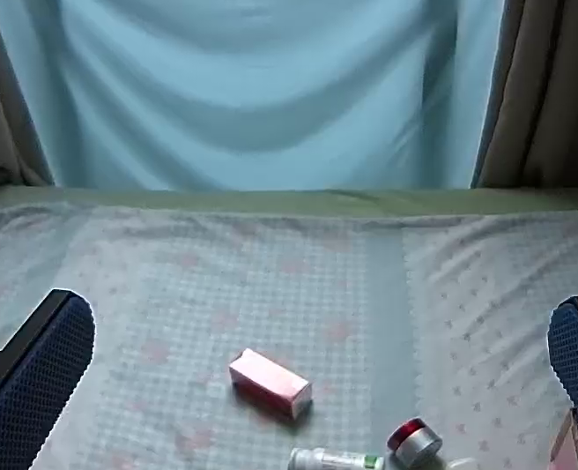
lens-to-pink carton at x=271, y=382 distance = 66.8cm
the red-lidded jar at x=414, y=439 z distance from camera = 58.1cm
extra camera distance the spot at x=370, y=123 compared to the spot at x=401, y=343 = 38.3cm
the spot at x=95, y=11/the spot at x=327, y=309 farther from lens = the spot at x=95, y=11
